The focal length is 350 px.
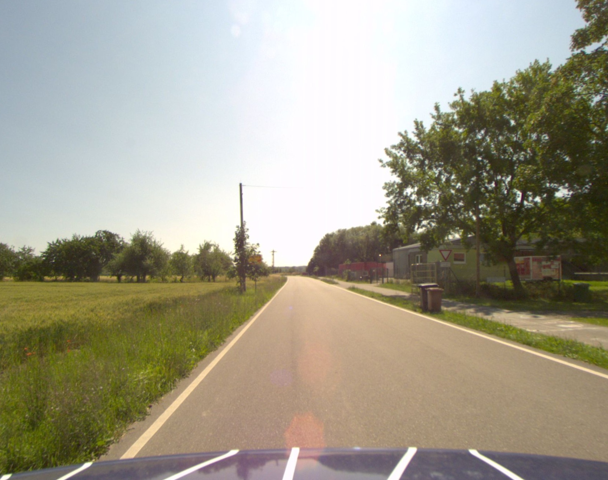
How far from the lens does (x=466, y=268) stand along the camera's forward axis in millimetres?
34265

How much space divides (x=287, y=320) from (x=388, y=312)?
14.1 feet

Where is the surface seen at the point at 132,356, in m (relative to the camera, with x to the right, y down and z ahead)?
(-2.69, 1.83, 5.18)

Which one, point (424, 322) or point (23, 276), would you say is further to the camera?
point (23, 276)

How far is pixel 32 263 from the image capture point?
5374 centimetres

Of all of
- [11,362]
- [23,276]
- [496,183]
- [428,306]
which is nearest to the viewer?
[11,362]

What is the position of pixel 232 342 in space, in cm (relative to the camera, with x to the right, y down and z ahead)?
(-178, 256, 836)

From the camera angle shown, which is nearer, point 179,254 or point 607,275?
point 607,275

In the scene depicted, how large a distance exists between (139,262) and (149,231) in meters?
5.43

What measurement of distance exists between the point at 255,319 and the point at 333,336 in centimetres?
452

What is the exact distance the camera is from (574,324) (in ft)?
32.6

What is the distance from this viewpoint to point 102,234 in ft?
200

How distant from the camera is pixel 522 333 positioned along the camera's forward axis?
29.0 feet

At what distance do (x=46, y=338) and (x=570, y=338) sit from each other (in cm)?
1118

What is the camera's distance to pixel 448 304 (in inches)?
642

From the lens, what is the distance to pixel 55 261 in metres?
55.2

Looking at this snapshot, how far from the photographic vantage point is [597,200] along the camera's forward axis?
1288 cm

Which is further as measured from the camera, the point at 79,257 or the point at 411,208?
the point at 79,257

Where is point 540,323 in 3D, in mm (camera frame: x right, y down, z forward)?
(7038, 2520, 10232)

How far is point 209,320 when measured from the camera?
8012 mm

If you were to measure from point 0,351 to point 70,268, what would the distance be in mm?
56280

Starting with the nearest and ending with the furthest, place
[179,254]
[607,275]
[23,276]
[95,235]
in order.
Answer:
1. [607,275]
2. [179,254]
3. [23,276]
4. [95,235]

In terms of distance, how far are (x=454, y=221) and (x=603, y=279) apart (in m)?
20.5
